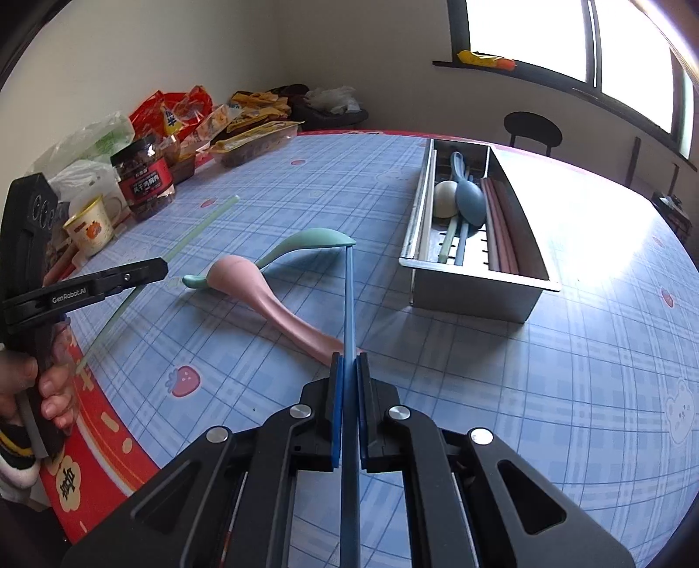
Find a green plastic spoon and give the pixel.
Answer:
(306, 242)

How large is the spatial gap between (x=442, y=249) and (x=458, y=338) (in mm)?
77

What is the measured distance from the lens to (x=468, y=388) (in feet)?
0.423

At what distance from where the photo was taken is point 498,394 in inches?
4.81

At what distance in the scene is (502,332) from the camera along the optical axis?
149mm

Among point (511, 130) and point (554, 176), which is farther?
point (511, 130)

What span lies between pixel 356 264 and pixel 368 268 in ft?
0.036

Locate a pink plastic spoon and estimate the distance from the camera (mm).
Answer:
[262, 292], 175 mm

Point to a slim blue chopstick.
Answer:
(348,297)

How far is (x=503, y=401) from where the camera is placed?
0.119 meters

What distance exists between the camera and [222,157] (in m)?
0.440

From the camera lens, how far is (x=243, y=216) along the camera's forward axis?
29.4 cm

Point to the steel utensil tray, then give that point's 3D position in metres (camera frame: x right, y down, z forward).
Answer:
(476, 292), at (0.076, 0.001, 0.146)

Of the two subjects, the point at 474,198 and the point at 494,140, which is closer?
the point at 474,198

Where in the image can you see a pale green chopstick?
[197,229]

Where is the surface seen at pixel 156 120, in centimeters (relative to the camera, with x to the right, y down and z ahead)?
(-55.9, -49.6, 51.6)

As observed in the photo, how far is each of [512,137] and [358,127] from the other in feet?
2.394

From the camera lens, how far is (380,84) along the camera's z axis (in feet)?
3.169

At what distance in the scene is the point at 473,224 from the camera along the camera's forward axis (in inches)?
8.76

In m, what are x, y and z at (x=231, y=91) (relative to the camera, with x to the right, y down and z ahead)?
(-0.492, -0.843, 0.829)

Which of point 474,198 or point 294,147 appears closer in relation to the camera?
point 474,198

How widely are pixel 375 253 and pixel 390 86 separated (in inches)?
46.46
